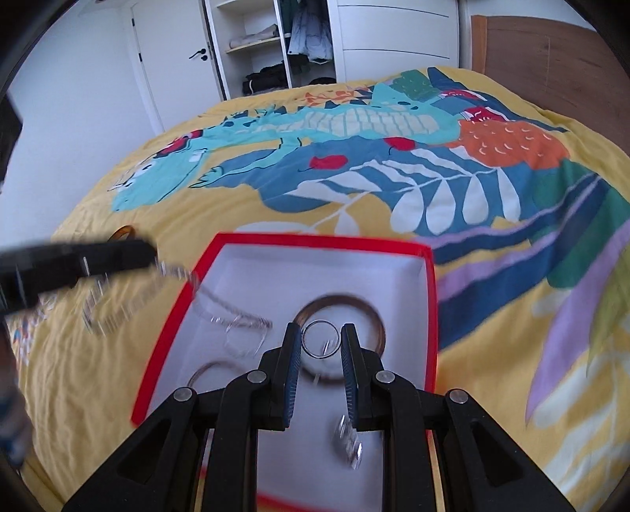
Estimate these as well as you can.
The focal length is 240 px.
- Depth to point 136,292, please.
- 24.6 centimeters.
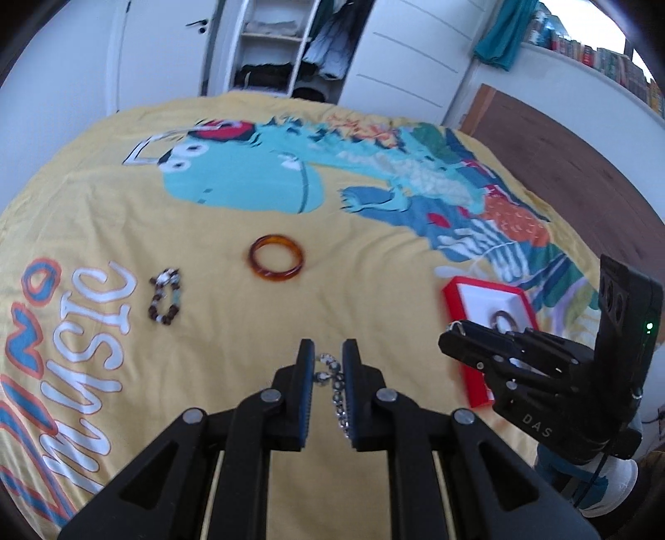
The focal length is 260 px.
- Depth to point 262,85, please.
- 115.3 centimeters.
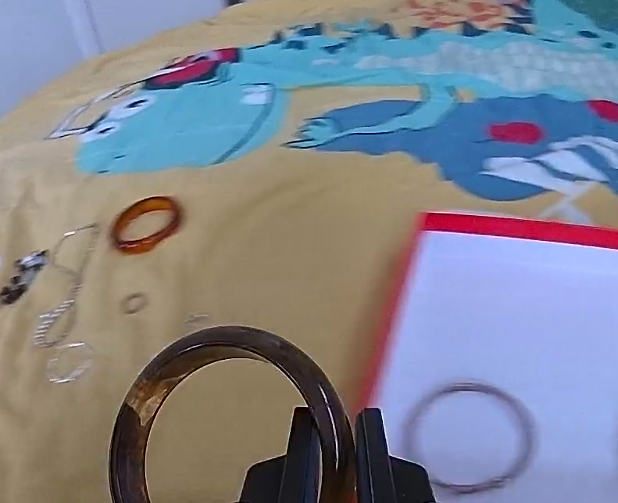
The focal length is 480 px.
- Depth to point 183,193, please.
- 48.7 centimeters.
